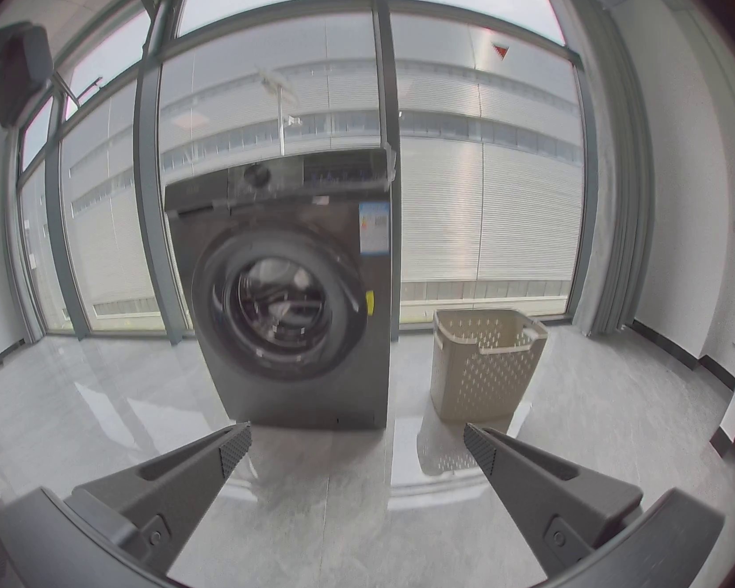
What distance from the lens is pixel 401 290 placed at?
1.413 m

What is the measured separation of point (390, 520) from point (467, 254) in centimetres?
135.7

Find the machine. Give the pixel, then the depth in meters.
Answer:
(290, 298), 0.606 meters

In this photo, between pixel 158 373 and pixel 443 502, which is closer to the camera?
pixel 443 502

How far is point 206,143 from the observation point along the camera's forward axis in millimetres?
1050

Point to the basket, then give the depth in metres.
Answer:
(483, 360), 0.652 metres

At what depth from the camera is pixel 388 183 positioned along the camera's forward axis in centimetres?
47.3

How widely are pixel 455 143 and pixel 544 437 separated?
4.769 feet

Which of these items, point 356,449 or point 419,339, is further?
point 419,339

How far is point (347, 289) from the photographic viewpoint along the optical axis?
0.555 m

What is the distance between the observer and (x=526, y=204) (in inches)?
49.44

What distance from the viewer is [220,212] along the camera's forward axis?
1.576ft

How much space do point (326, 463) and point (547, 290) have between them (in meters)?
1.796

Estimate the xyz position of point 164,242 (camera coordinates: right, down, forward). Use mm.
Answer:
(-1337, -373, 1181)

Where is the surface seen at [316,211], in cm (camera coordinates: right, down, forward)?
(-11.1, -18.5, 49.2)

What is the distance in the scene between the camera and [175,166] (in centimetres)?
106.9

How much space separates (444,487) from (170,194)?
1.108 meters

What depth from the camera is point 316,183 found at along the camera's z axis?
46.8 cm

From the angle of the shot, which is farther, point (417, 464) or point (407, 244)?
point (407, 244)
